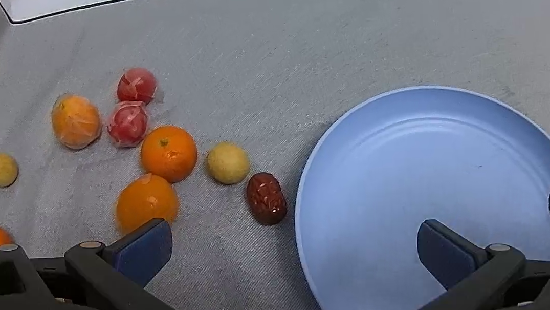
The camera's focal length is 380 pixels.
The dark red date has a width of 2.3 cm.
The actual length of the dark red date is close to 3.4 cm.
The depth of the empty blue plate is 25.5 cm.
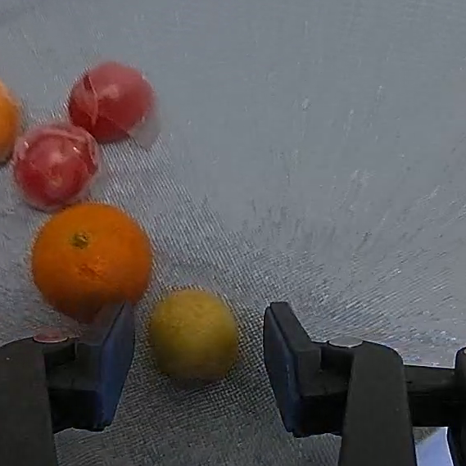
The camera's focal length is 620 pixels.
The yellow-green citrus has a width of 2.7 cm.
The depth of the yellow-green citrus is 17.1 cm.
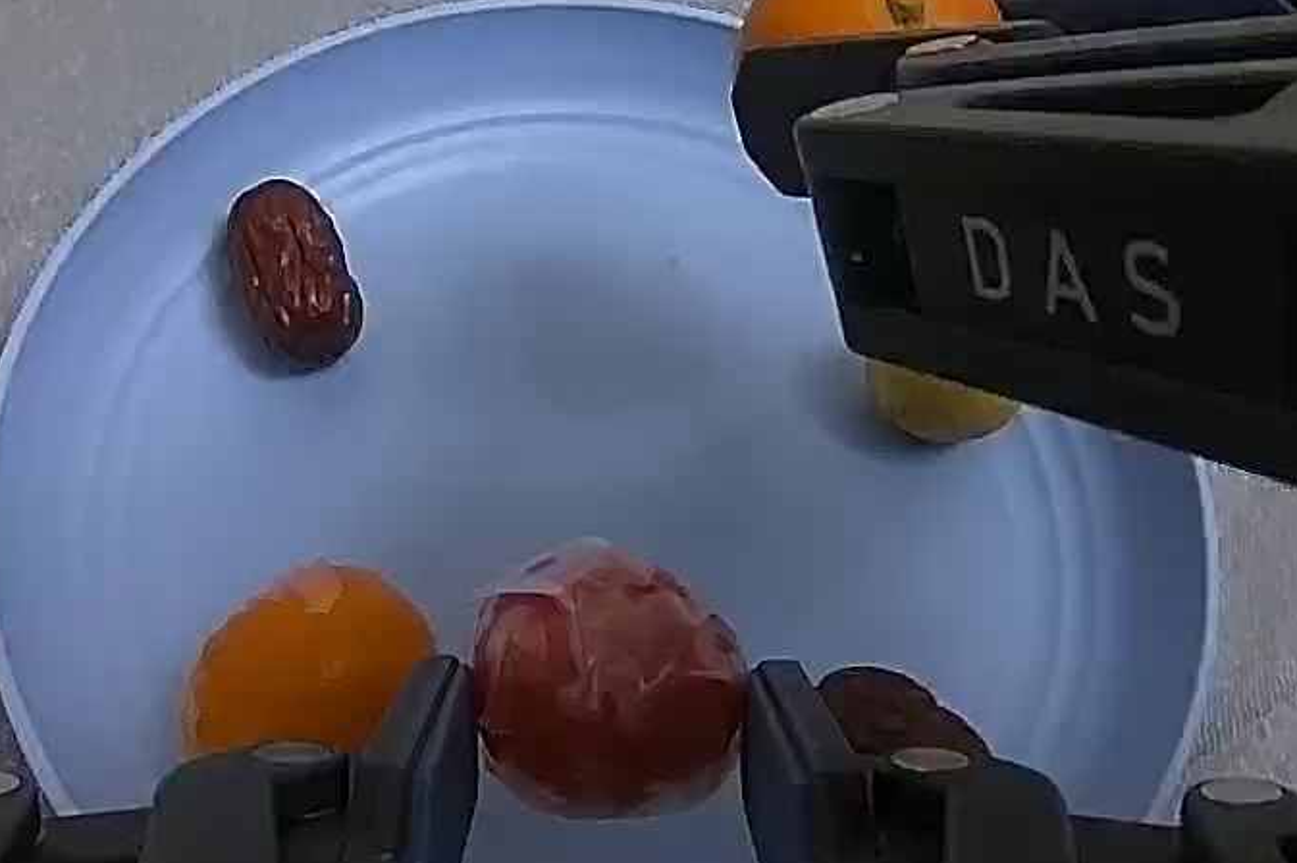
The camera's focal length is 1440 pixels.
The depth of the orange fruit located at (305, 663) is 19.2 cm.
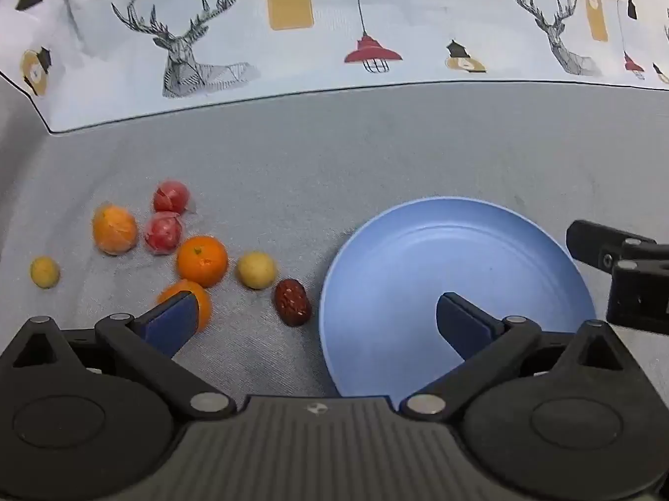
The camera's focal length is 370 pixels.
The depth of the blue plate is 27.1 cm.
